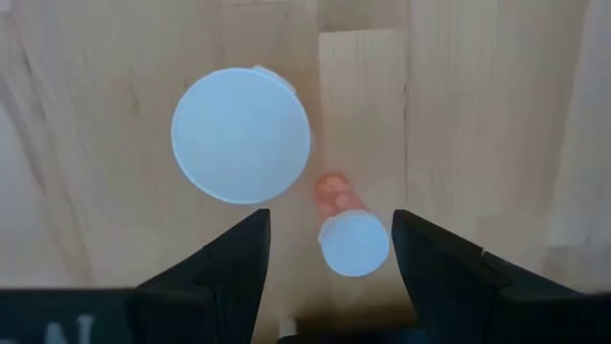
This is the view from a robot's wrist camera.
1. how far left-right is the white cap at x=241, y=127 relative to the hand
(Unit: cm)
Left: 3 cm
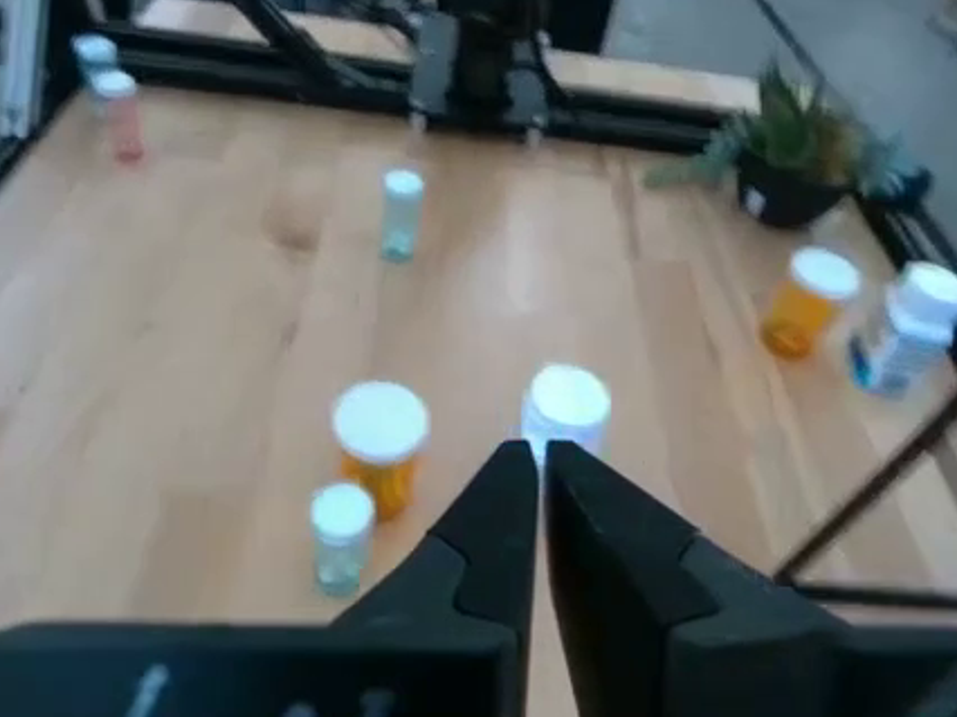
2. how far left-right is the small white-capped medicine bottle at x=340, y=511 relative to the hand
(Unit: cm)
Left: 7 cm
